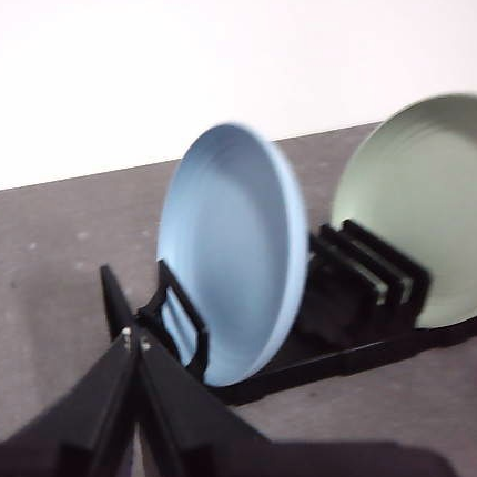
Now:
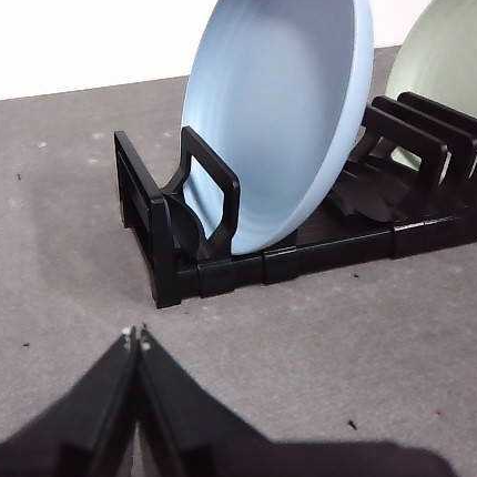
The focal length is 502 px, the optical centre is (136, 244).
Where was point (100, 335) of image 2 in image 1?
hidden
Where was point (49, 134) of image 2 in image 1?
[38, 234]
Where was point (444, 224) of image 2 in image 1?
[384, 345]
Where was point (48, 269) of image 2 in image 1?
[45, 391]
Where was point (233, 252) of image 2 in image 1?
[207, 383]
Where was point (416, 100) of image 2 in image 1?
[357, 229]
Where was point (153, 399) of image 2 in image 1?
on the gripper
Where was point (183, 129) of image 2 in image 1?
[160, 258]
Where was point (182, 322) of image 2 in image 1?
hidden
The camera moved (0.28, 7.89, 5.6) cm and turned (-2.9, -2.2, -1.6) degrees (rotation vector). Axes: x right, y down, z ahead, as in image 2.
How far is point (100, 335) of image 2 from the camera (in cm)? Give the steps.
Match in image 1: hidden, so can't triangulate
Depth by eye ≈ 30.2 cm
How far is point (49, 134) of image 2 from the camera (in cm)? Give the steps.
Match in image 1: (38, 234)
Lens distortion: small
Corrected for the turn = (38, 234) rotated by (2.9, 2.2, 1.6) degrees = (58, 206)
Shift in y = 206 − 134 = 72 px
Pixels from centre = 206 − 244 = -38 px
Depth = (focal length × move down − pixels from centre × move ahead) / shift = (502 × 7.89 − (-38) × 5.6) / 72 = (3960.78 − (-212.8)) / 72 = 4173.58 / 72 = 58.0 cm
